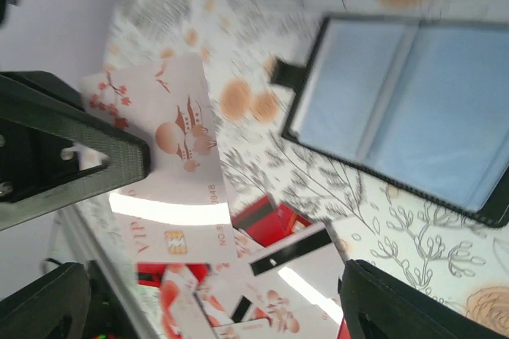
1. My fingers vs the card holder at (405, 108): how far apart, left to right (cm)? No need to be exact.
12 centimeters to the right.
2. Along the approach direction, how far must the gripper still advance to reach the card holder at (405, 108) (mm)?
134 millimeters.
